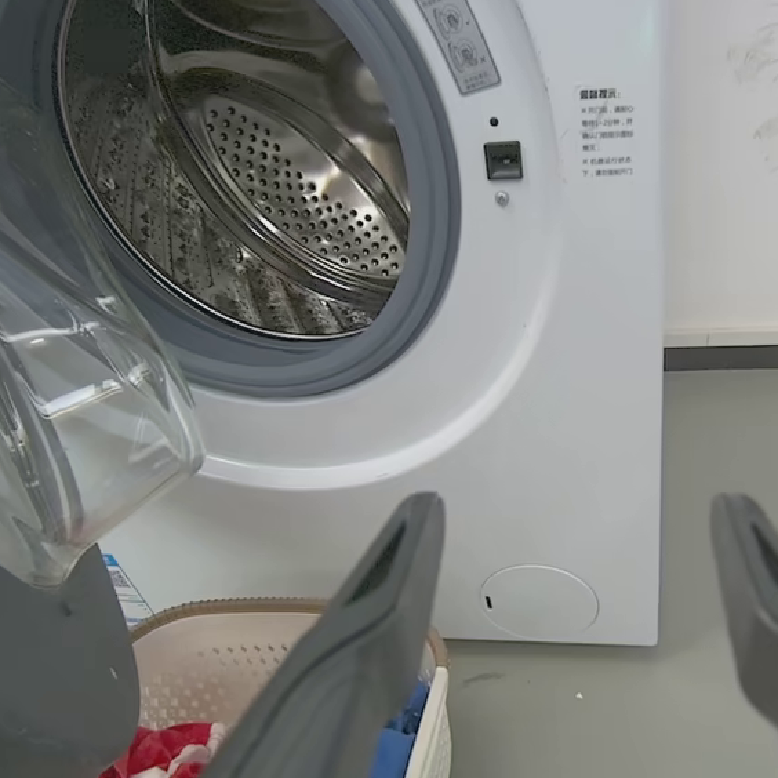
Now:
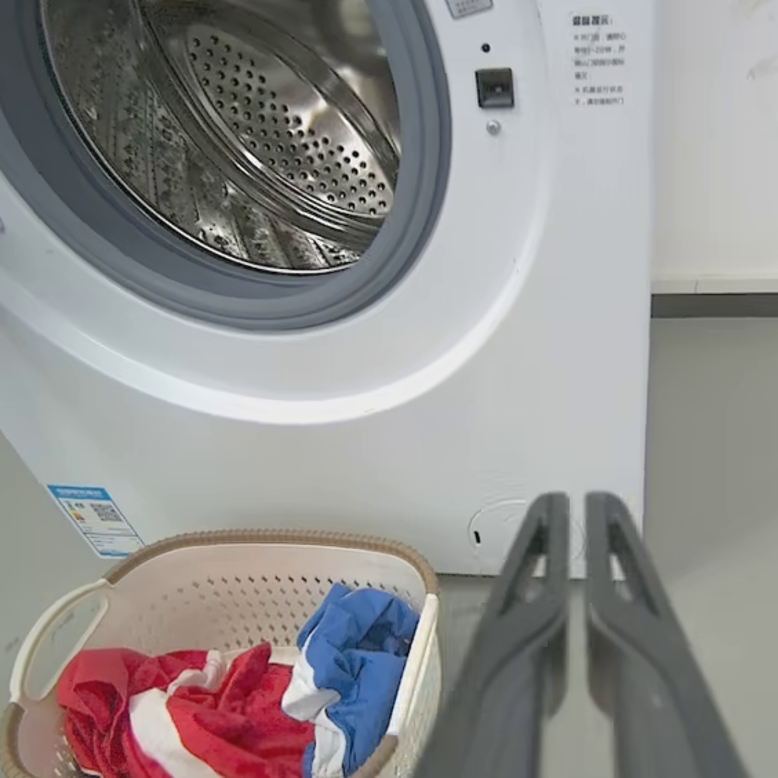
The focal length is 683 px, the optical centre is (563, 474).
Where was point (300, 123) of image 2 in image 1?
[314, 189]
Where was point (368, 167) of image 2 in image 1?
[381, 230]
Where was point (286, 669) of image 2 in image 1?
hidden
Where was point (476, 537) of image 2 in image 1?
[487, 602]
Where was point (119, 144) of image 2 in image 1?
[135, 212]
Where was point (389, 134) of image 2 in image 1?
[401, 198]
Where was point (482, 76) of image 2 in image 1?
[490, 149]
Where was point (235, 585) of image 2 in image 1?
[241, 654]
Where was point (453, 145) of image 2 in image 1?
[462, 215]
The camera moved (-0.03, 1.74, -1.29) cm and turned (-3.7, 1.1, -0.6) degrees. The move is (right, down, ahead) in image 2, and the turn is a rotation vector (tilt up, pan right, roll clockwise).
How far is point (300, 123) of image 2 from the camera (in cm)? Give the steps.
Match in image 1: (314, 189)
Lens distortion: small
Corrected for the turn = (314, 189) rotated by (3.7, -1.1, 0.6) degrees = (295, 131)
Parallax in y = 131 − 123 = 8 px, too small to triangulate
Depth by eye ≈ 79.9 cm
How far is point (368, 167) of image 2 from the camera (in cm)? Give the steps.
Match in image 1: (381, 230)
Lens distortion: small
Corrected for the turn = (381, 230) rotated by (3.7, -1.1, 0.6) degrees = (365, 175)
Parallax in y = 175 − 167 = 8 px, too small to triangulate
Depth by eye ≈ 82.5 cm
